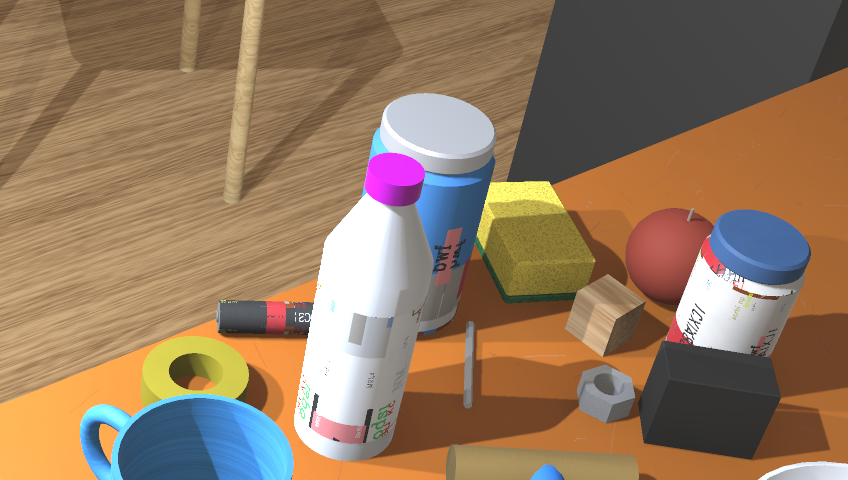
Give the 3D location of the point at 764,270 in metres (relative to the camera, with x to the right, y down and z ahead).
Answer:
(0.208, 0.019, 0.817)

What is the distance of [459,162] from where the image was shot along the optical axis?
0.80 metres

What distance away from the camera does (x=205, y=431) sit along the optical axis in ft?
2.31

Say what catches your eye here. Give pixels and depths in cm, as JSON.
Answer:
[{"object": "box", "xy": [708, 400], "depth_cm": 81.6}, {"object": "cube", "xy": [605, 315], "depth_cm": 88.5}]

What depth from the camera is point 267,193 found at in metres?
2.08

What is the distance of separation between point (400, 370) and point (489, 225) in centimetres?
21.8

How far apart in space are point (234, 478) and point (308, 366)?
0.08 m

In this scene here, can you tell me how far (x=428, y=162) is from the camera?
2.603ft

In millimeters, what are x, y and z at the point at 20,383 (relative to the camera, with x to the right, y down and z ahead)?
(-505, 180, 1672)

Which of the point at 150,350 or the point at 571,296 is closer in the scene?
the point at 150,350

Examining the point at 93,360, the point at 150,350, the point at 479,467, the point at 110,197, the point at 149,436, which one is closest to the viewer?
the point at 149,436

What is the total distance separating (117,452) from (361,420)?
16.1 centimetres

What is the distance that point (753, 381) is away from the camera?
819mm

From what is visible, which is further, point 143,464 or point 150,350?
point 150,350

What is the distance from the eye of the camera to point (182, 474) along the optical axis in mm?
720

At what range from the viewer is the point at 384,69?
2452 millimetres

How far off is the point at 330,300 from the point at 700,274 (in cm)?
26.0

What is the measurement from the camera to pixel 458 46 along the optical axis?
2572mm
